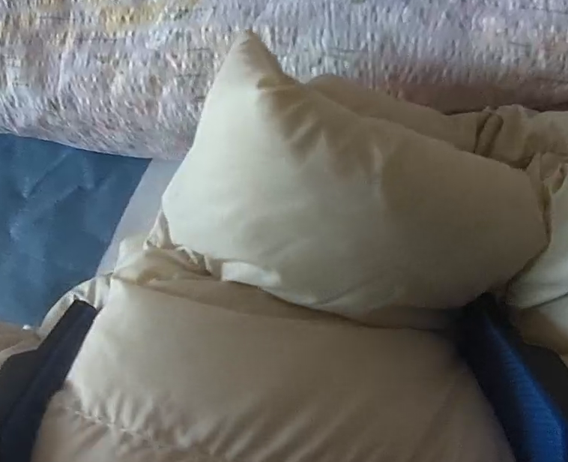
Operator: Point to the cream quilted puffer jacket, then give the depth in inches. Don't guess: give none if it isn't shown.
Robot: (359,219), 3.1 inches
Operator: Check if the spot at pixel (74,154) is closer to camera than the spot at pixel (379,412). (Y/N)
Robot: N
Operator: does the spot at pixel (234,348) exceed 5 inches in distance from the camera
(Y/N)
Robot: N
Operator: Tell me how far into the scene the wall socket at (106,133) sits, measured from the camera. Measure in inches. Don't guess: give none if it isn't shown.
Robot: none
